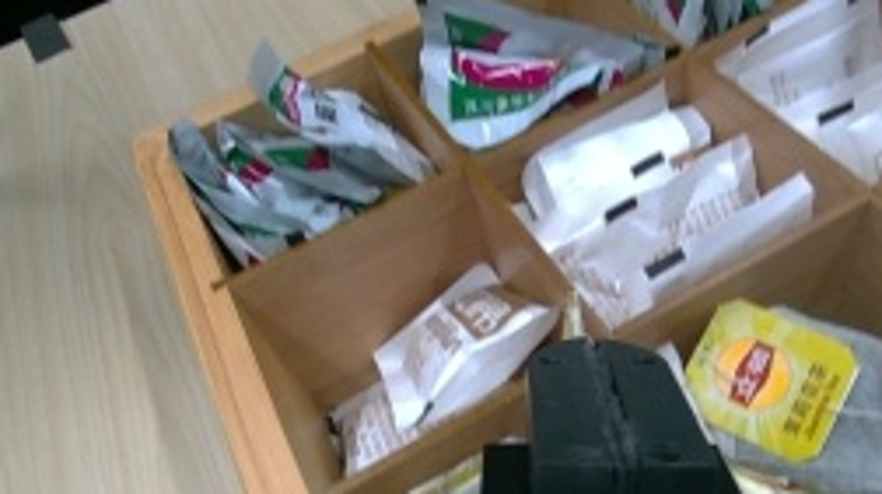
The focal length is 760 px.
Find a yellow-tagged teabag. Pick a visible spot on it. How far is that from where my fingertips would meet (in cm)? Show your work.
Where the fingertips would meet: pixel (583, 393), depth ~ 11.2 cm
Yellow-tagged teabag: pixel (768, 373), depth ~ 16.2 cm
Ahead = object depth - fingertip depth = 16.2 - 11.2 = 5.0 cm
Right of the fingertips ~ 4.3 cm
Down from the fingertips ~ -0.1 cm
Distance = sqrt(ahead**2 + right**2 + down**2) = sqrt(5.0**2 + 4.3**2 + (-0.1)**2) = 6.6 cm
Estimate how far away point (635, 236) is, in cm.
18.4
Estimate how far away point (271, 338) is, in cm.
20.5
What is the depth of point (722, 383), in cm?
16.3
